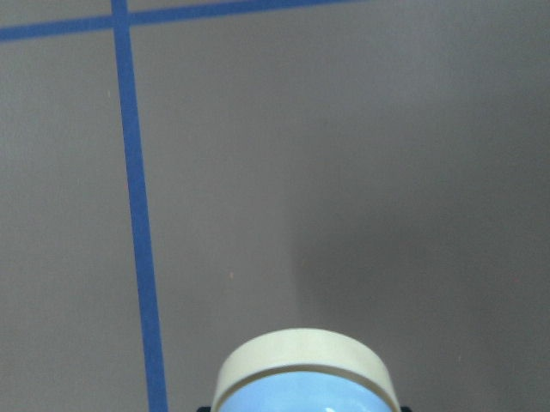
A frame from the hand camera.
Pixel [440, 240] is at a depth of twenty-five centimetres.
A string stretched from pixel [440, 240] to pixel [46, 378] would measure twenty-four centimetres.
Looking through the camera, pixel [445, 65] is about twenty-six centimetres away.
